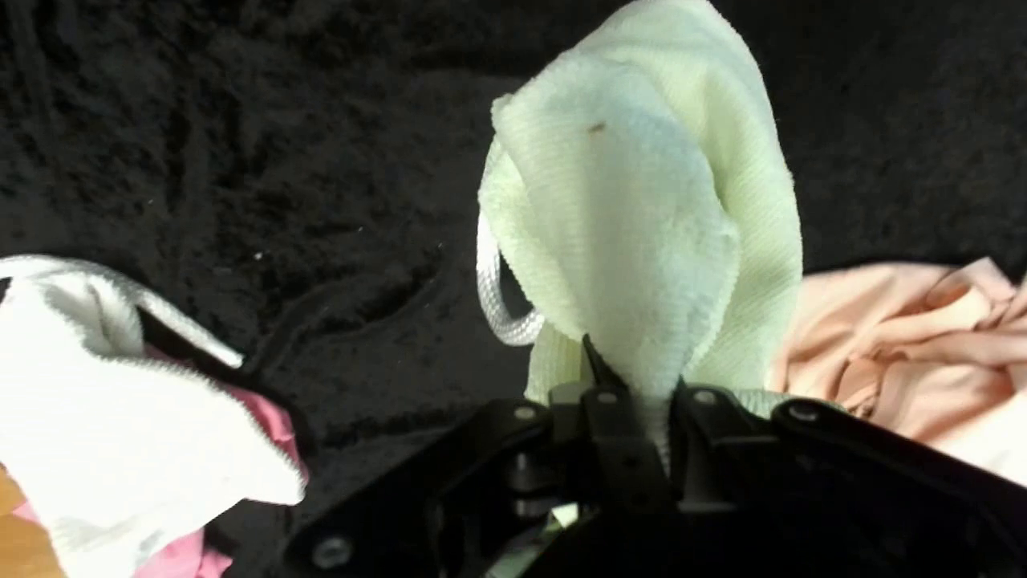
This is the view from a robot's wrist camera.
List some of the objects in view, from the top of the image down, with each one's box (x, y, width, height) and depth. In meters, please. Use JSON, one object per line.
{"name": "white cloth", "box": [478, 0, 324, 434], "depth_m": 0.146}
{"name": "white cloth", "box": [0, 255, 305, 323], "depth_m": 0.416}
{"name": "pink cloth", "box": [767, 259, 260, 227], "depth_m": 0.334}

